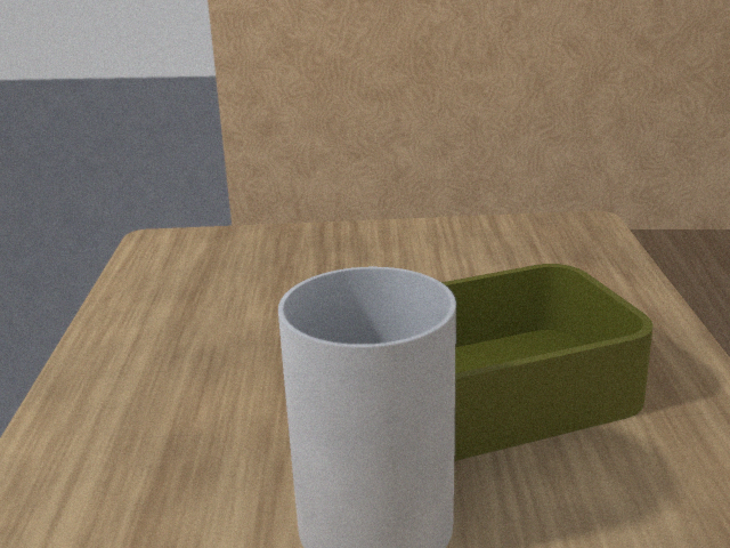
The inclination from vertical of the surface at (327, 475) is 0 degrees.
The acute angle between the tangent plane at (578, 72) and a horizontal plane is 90 degrees.
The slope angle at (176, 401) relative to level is 0 degrees.
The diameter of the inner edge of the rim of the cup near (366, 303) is 5.6 centimetres.
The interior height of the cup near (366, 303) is 8.7 centimetres.
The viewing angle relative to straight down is 65 degrees.
